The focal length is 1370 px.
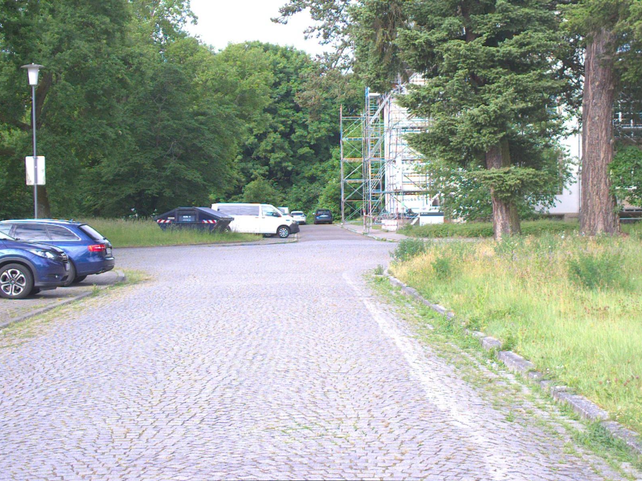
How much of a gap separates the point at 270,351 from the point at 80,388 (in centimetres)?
316

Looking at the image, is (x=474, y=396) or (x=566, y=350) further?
(x=566, y=350)

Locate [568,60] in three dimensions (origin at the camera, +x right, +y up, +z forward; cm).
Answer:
(658, 476, 3657)

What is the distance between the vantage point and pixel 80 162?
79028 millimetres

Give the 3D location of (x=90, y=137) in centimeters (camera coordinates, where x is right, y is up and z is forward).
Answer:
(-1326, 590, 7872)

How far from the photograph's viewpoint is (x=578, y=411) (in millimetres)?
10243

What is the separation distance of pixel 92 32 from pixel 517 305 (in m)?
64.6

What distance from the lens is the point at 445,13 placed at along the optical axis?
124ft

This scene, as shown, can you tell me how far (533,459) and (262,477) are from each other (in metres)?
1.71

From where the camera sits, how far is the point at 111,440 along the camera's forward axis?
8922mm

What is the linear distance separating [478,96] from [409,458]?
29.1 metres

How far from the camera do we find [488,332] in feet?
52.2

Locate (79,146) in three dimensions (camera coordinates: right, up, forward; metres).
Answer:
(-13.88, 5.41, 78.83)

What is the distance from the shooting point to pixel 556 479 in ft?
25.2

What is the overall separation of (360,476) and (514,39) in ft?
105

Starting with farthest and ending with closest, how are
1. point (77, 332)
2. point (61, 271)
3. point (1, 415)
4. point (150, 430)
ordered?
point (61, 271) > point (77, 332) > point (1, 415) > point (150, 430)

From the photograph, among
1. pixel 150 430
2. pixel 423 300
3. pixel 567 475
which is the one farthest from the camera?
pixel 423 300

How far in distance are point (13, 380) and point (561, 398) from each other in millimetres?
4804

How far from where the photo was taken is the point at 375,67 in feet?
137

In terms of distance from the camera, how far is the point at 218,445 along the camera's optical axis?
8728 mm

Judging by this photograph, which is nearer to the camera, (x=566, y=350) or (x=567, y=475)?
(x=567, y=475)

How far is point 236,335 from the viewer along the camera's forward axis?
1580cm

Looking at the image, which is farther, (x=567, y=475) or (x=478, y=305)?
(x=478, y=305)
